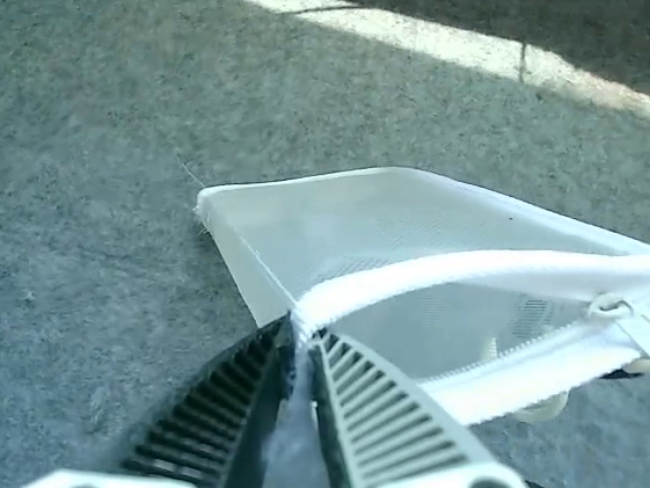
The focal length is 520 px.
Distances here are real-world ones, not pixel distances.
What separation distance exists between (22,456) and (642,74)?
45.6 cm

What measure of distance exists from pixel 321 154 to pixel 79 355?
18.9 cm

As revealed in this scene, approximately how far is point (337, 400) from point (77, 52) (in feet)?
1.07

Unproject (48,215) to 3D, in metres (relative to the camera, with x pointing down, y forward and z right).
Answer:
(-0.018, 0.317, -0.169)

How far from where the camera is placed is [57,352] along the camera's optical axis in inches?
11.81

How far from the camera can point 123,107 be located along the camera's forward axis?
33.5 cm

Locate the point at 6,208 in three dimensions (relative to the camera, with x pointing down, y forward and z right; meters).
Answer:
(-0.022, 0.316, -0.194)

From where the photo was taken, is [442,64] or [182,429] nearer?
[182,429]

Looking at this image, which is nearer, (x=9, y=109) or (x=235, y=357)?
(x=235, y=357)

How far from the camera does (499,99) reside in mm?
353

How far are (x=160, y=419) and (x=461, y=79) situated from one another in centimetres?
32.0

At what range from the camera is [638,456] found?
1.012ft

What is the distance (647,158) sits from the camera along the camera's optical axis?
351mm

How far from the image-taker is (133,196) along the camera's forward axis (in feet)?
1.06

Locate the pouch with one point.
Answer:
[404,238]

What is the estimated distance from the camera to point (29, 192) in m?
0.32

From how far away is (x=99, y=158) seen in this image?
12.86 inches

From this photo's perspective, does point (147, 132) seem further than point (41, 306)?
Yes
